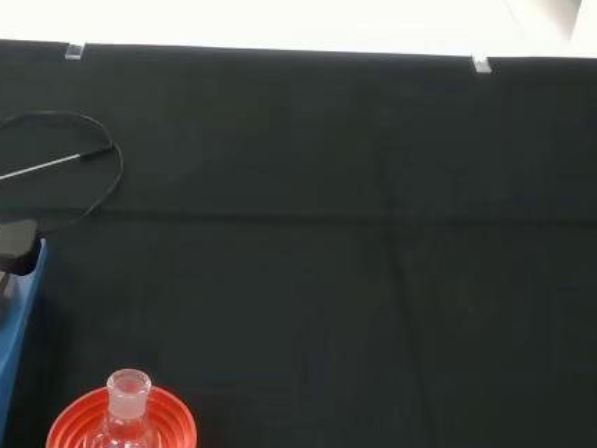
The round-bottom flask at column 121, row 436 is how far from the camera in centimetres? Digits only.
52.8
What's the z-distance of point column 164, row 408 from the camera in centimetres? Digits only.
56.6
By what amount is point column 247, row 146 deeper than point column 38, row 391 in centimetres? Digits only.
27.6
Of point column 592, row 27 and point column 452, row 311, which sits deeper in the scene?
point column 592, row 27
I need the actual distance from the round-bottom flask at column 121, row 436 to point column 154, row 63, not the on-screen one. Give it in centimetres. Digits only.
59.8
Distance of point column 154, row 63 from the lens in centimetres? Digits only.
102.5
